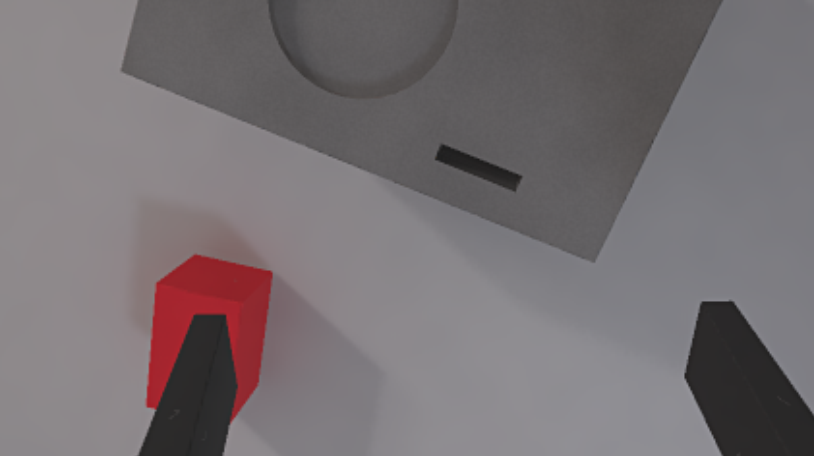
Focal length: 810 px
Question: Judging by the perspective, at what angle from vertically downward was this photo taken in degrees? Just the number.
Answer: 18

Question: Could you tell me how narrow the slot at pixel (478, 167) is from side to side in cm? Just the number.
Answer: 0.4

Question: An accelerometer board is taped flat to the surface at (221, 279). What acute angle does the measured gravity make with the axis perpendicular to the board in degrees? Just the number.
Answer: 90

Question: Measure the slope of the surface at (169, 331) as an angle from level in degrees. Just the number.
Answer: 0

